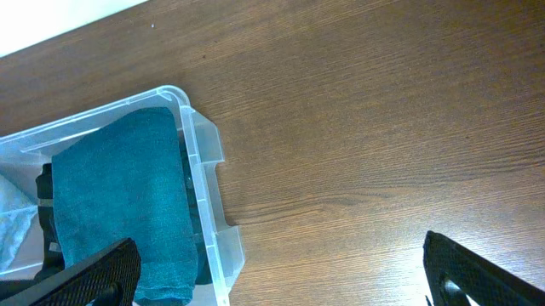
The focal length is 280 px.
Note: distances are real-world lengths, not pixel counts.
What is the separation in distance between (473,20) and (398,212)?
0.293 metres

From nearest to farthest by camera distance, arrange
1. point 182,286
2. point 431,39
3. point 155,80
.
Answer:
point 182,286 < point 431,39 < point 155,80

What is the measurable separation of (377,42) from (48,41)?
0.613m

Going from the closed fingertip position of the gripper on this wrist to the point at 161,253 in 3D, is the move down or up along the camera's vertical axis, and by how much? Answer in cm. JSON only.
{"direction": "down", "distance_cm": 8.0}

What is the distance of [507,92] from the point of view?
0.374 meters

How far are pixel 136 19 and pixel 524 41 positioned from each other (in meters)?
0.612

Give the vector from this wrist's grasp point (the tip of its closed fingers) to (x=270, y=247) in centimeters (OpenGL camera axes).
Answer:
(0.1, -11.2, -32.6)

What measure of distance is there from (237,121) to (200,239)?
0.194 metres

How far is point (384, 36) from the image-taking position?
0.411 m

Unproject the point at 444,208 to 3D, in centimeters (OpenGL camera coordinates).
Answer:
(24.1, -7.8, -37.8)

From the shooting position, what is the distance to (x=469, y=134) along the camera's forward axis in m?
0.379

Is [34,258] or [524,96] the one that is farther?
[34,258]

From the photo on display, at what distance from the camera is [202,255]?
1.086ft

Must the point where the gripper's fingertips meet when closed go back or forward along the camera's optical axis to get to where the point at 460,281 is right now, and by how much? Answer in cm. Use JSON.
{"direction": "back", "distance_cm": 2.6}

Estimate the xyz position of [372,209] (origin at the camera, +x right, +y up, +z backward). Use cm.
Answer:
(14.8, -8.3, -39.7)

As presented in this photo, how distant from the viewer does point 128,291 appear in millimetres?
87

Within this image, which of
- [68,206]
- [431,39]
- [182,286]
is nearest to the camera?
[182,286]

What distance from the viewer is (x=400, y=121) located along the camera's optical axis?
39.8 centimetres

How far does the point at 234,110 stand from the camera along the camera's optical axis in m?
0.449

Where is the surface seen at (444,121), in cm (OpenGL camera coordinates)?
(24.5, 4.2, -38.6)

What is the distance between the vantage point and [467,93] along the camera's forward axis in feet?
1.258

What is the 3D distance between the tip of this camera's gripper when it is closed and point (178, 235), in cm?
25.3

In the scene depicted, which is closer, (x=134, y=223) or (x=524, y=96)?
(x=134, y=223)

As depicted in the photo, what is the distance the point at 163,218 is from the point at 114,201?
75mm

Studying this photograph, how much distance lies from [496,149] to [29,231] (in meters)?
0.781

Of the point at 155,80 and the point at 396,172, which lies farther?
the point at 155,80

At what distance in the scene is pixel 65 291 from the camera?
6.4 cm
